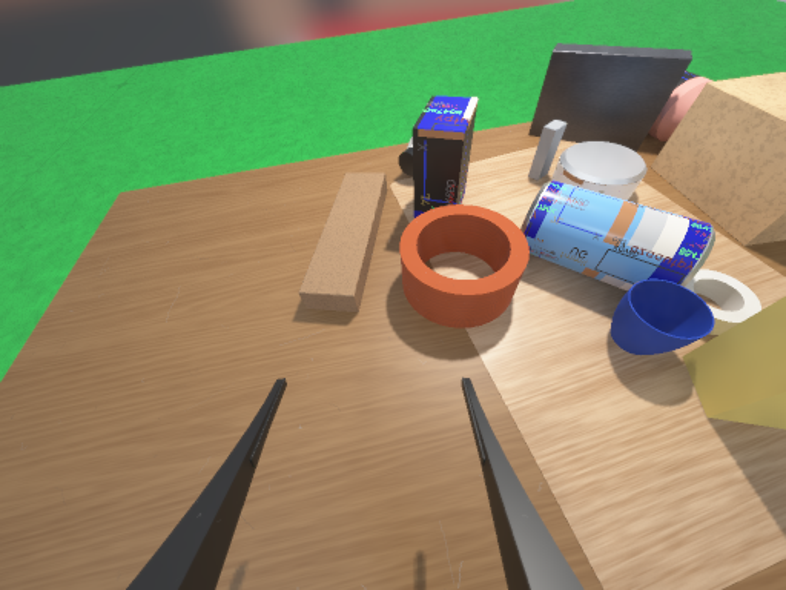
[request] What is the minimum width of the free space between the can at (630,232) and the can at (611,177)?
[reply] About 0.05 m
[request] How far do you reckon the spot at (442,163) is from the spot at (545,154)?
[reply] About 0.15 m
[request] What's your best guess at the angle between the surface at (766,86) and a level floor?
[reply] About 0°
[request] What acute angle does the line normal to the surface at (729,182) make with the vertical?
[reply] About 90°
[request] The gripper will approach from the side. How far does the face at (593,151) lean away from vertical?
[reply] About 90°
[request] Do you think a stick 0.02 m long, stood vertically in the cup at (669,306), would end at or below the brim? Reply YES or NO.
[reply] YES
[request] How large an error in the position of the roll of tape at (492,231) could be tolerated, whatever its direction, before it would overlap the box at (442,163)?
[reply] About 0.02 m
